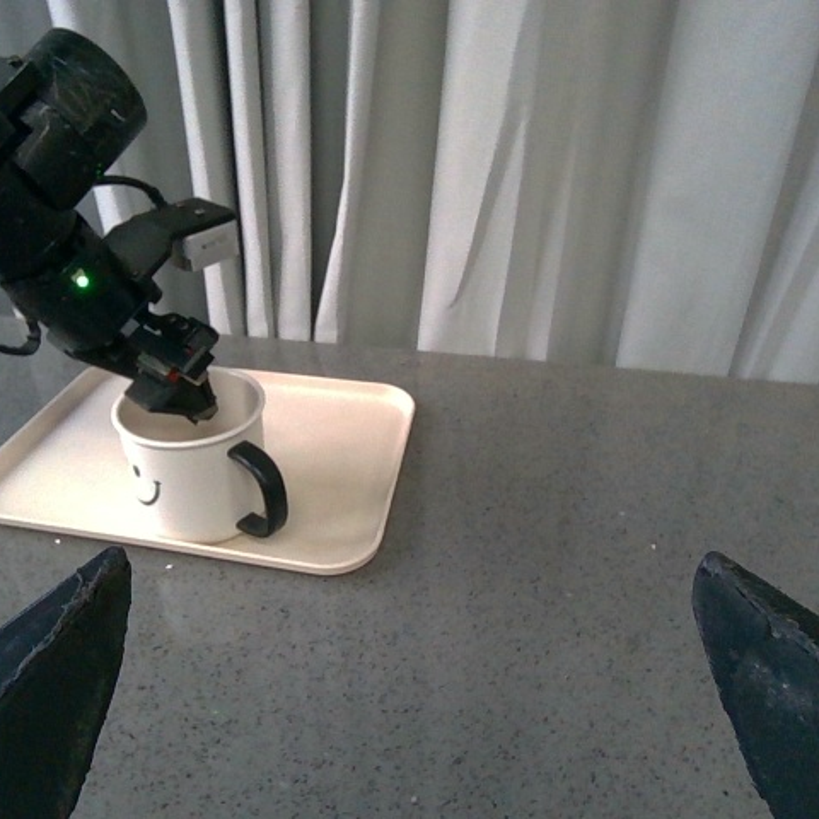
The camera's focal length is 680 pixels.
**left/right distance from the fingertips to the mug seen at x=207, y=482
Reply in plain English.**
In the left-right direction, the mug seen at x=207, y=482 is displaced from the claw by 9.8 cm to the left.

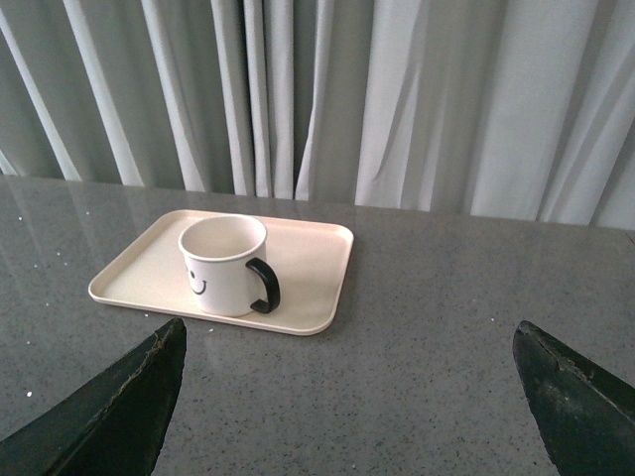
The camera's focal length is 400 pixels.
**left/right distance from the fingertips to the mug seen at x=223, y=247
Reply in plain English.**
In the left-right direction, the mug seen at x=223, y=247 is displaced from the claw by 12.0 cm to the left.

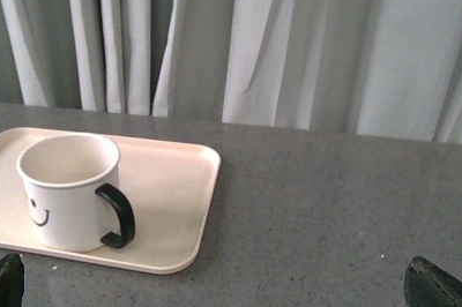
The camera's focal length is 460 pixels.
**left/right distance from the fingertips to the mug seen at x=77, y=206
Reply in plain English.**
In the left-right direction, the mug seen at x=77, y=206 is displaced from the claw by 9.6 cm to the left.

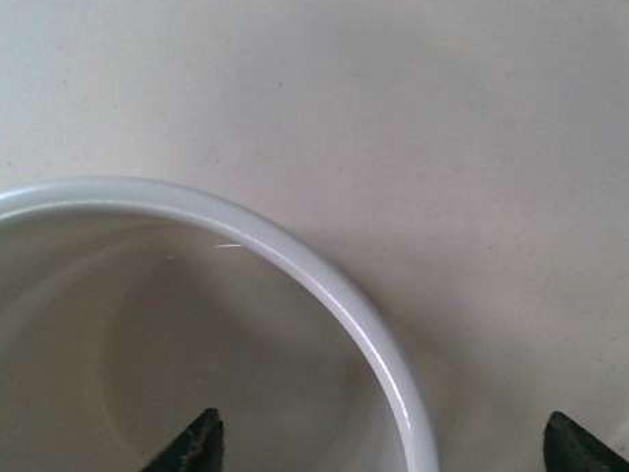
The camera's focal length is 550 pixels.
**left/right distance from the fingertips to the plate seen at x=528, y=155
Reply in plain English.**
In the left-right direction, the plate seen at x=528, y=155 is displaced from the claw by 4.5 cm to the right.

